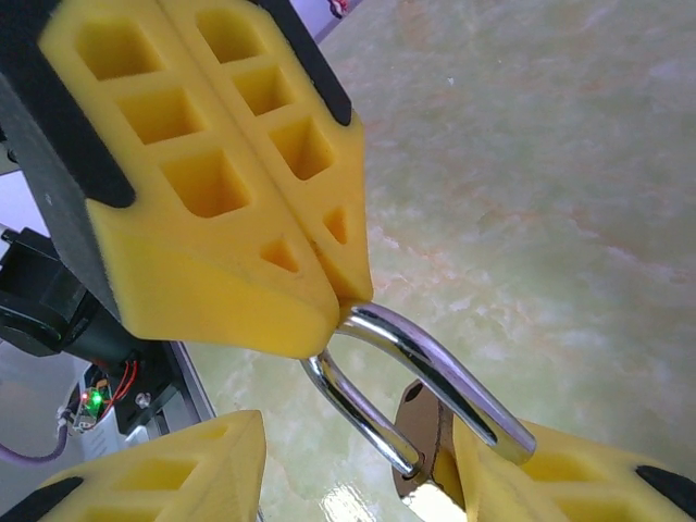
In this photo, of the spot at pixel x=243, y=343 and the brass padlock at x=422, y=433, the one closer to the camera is the spot at pixel x=243, y=343.
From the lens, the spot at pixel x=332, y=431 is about 267 mm away.
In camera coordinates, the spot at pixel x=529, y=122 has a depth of 324 mm.
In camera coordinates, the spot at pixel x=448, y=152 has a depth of 353 mm.
